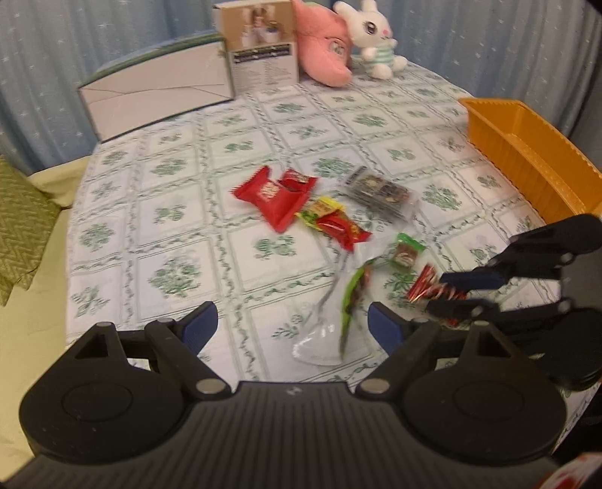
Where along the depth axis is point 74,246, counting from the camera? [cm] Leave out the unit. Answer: 27.1
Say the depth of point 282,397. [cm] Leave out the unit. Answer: 5.7
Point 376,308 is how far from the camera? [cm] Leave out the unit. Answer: 12.7
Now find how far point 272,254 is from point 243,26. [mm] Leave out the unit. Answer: 407
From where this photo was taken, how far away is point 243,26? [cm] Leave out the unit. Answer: 38.3
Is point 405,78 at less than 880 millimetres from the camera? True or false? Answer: true
